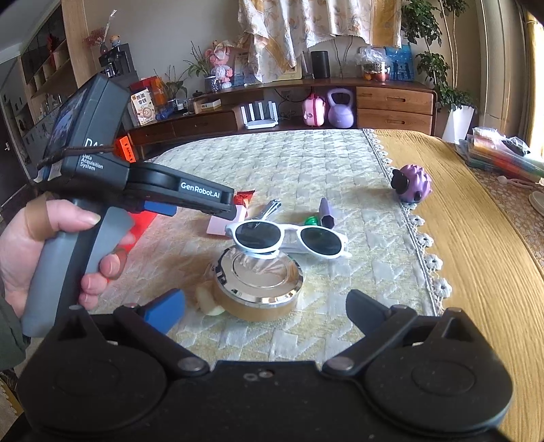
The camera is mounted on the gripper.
**Question:** Which has the larger distance to the camera, pixel <337, 245> or pixel <173, 60>?
**Answer:** That's pixel <173, 60>.

**Question:** Which has the larger distance to the camera, pixel <341, 56> or pixel <108, 169>?
**Answer:** That's pixel <341, 56>.

**Question:** Which has the larger distance to the camera, pixel <206, 330> or pixel <245, 126>?
**Answer:** That's pixel <245, 126>.

**Question:** the depth at pixel <234, 79>?
**Answer:** Its depth is about 5.7 feet.

